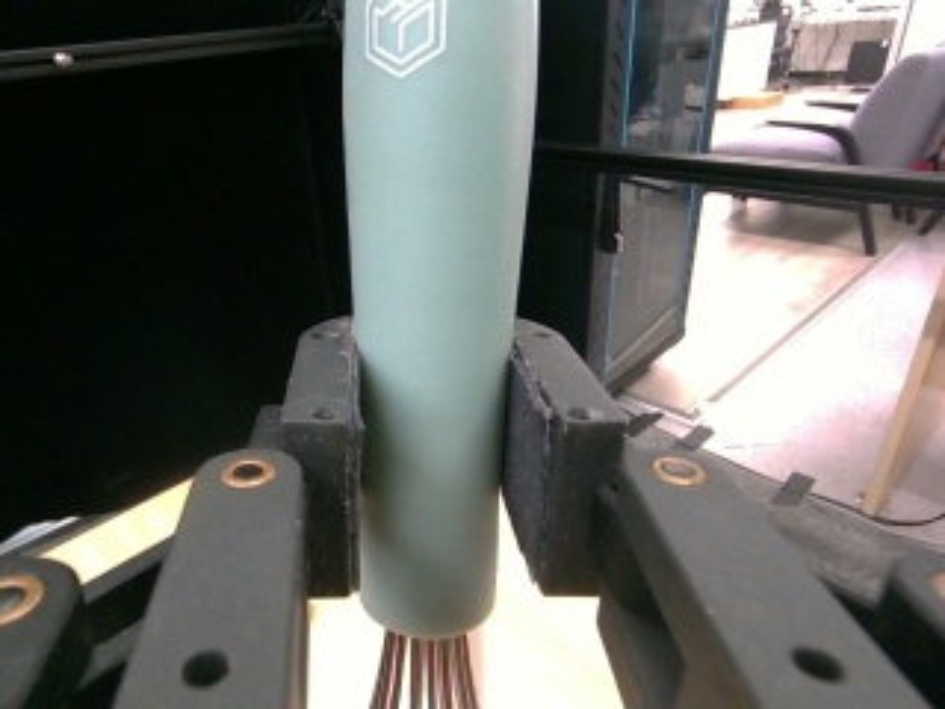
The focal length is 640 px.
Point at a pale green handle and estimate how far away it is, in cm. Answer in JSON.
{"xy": [438, 63], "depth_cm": 7.6}
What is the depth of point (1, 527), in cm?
116.5
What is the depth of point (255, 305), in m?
1.364
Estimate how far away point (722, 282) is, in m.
2.599
